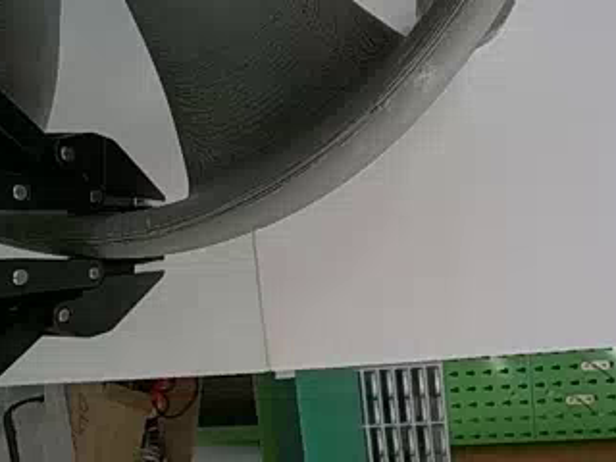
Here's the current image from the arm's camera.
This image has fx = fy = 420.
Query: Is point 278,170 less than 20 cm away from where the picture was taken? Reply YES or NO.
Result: YES
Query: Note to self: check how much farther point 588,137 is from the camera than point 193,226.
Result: Looks like 22.7 cm.
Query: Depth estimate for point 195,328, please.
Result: 41.7 cm, roughly.
